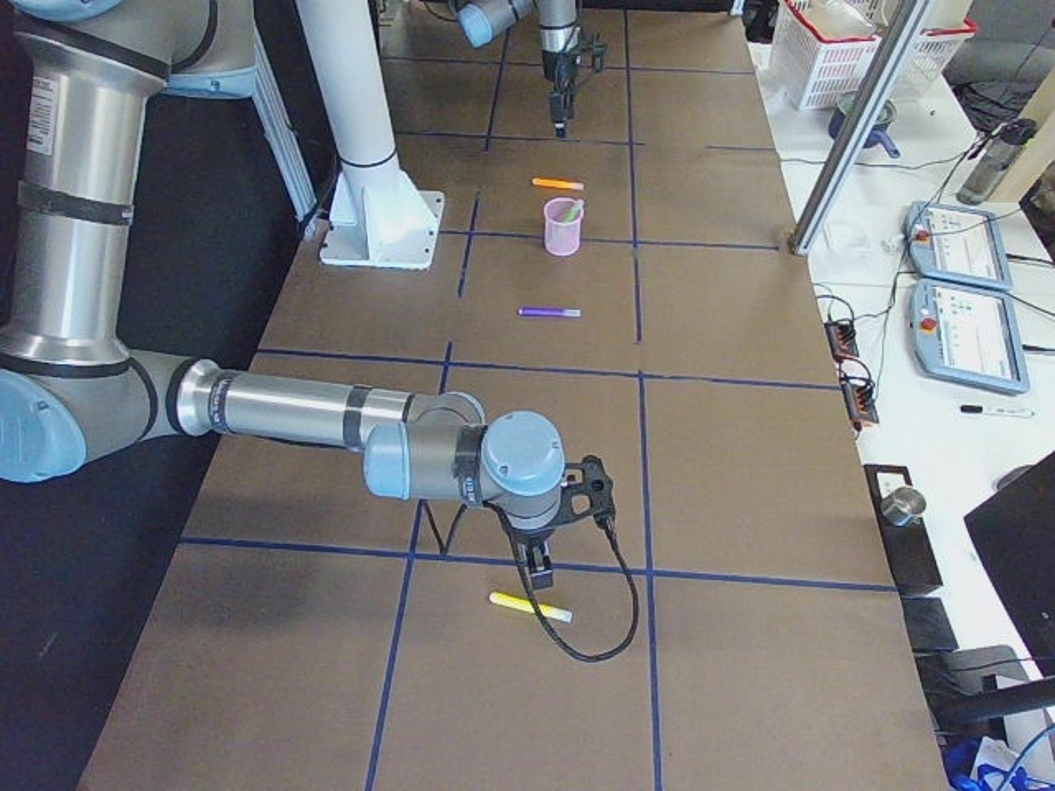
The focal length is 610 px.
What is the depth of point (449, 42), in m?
2.032
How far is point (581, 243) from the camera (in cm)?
145.8
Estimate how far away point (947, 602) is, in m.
1.065
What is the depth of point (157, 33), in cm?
54.5
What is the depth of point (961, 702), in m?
0.942
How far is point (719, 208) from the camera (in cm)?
154.5
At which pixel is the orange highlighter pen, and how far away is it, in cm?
(544, 182), 158.7 cm
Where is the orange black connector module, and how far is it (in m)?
(841, 335), 1.386 m
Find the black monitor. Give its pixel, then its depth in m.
(1012, 531), 0.910 m
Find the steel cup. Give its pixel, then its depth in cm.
(902, 505), 108.6 cm
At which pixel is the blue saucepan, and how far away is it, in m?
(881, 137), 1.764 m
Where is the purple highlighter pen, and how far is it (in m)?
(554, 312), 1.330 m
